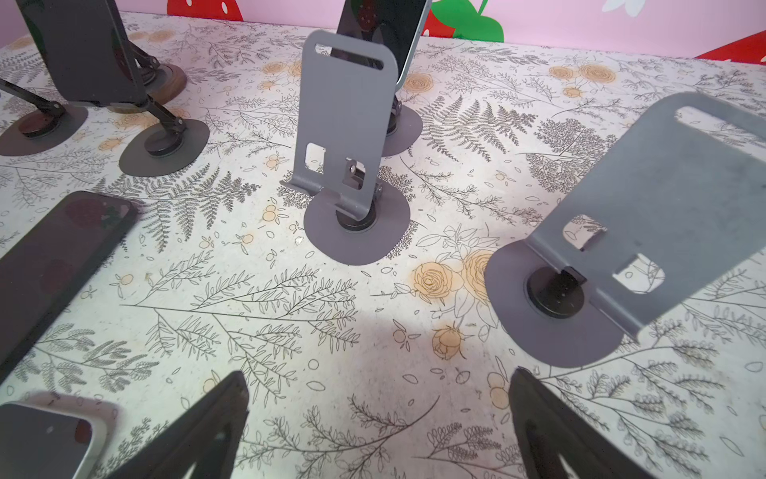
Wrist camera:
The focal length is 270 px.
Identify whether the end effector should move up or down in the wrist image to point at the black phone at (387, 22).
Answer:
up
Give the along-axis distance from the fingertip plane to the black phone at (387, 22). Use metres. A rough figure will do.
Answer:
0.19
The grey stand at (347, 92) left of the gripper? Answer yes or no.
Answer:
yes
